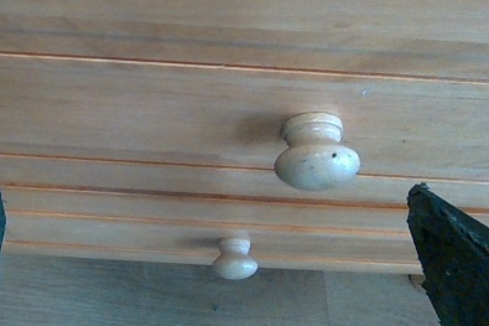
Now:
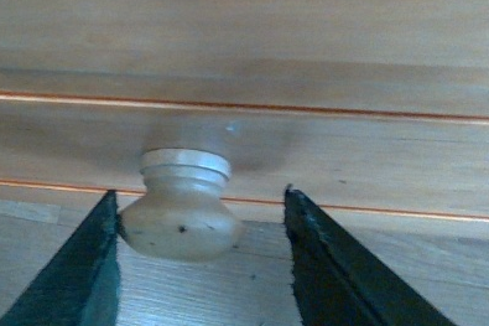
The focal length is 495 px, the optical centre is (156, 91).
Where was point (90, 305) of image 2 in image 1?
on the gripper
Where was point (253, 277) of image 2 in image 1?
out of view
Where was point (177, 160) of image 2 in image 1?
moved
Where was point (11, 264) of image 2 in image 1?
out of view
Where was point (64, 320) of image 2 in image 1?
on the gripper
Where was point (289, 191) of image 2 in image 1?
on the gripper
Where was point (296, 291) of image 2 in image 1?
on the gripper
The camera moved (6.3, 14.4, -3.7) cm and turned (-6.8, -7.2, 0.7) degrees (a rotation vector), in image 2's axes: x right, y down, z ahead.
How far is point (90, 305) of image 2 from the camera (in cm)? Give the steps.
Same point in image 1: it moves with the camera, so can't triangulate
Depth by eye ≈ 7.4 cm
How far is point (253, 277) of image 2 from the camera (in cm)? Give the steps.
Same point in image 1: out of view, so can't triangulate
Depth by eye ≈ 40.4 cm
